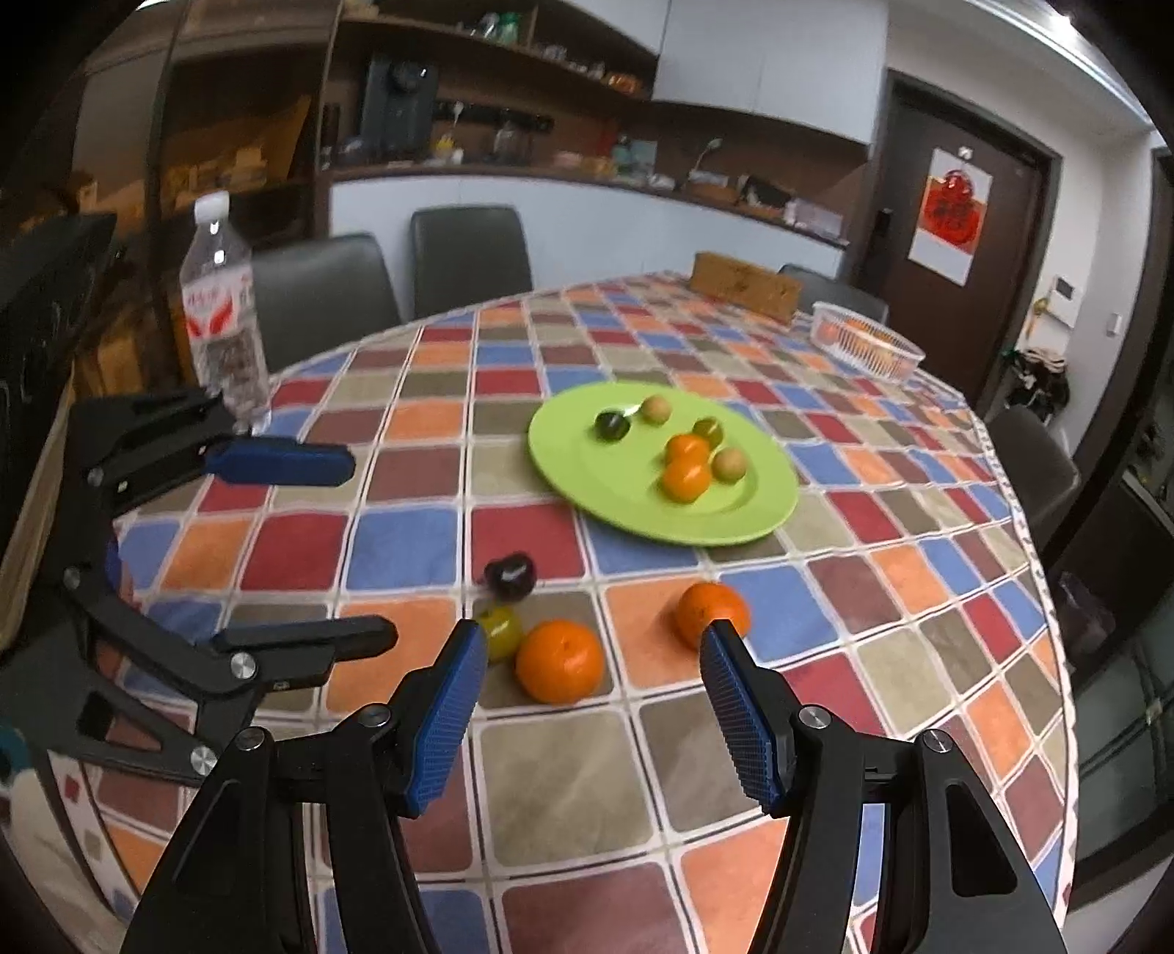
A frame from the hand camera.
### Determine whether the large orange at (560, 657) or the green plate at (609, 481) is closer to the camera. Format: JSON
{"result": "large orange"}

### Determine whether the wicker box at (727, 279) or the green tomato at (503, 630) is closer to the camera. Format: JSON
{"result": "green tomato"}

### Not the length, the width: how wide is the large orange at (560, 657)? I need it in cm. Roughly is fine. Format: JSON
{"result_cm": 4}

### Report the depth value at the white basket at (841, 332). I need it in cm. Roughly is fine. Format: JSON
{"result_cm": 73}

